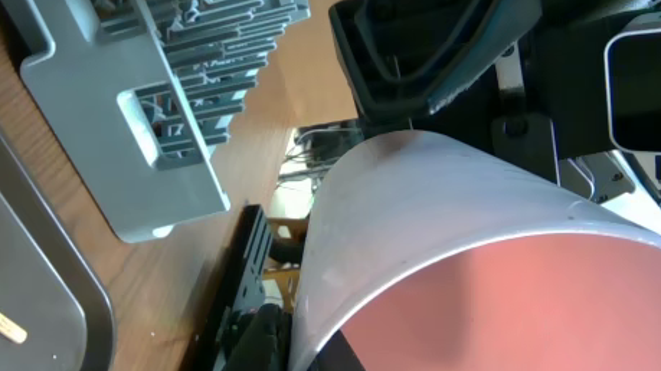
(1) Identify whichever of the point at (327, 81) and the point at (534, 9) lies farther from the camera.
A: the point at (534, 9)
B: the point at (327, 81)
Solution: B
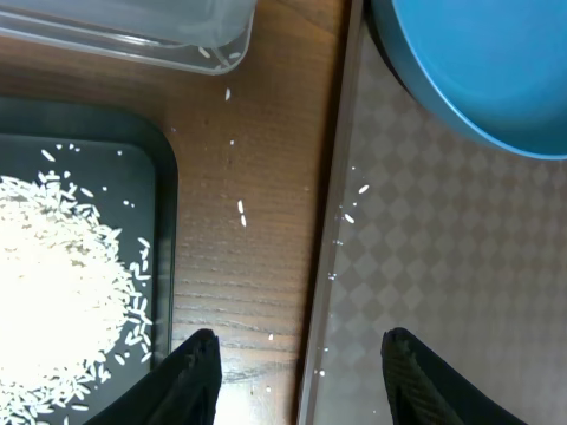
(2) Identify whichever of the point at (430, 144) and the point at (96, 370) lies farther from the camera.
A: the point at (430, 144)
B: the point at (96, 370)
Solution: A
